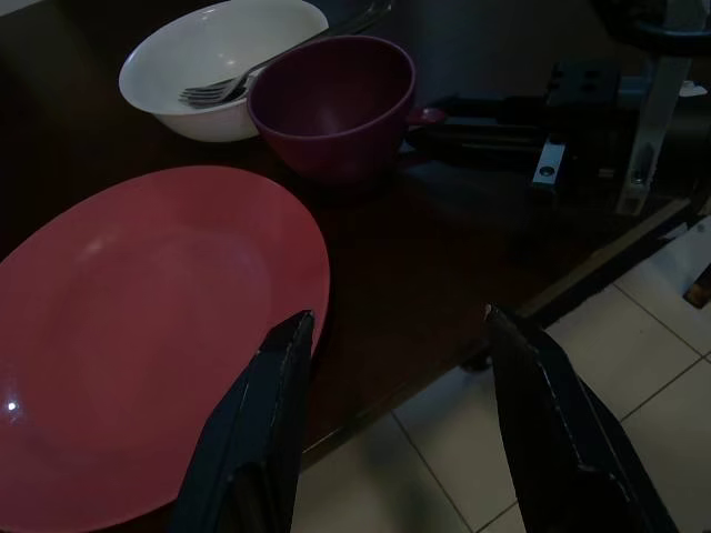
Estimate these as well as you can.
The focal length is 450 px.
Which one is farther, camera-wise: the spot at 672,390 or the spot at 37,312?
The spot at 672,390

If I'm looking through this camera, how far away is the spot at 460,207?
27.2cm

Give the 3D distance separating the spot at 672,390 and the spot at 477,237.
80.2cm

Can you tell if the spot at 349,68 is more than 22cm away from the camera? (Y/N)
Y

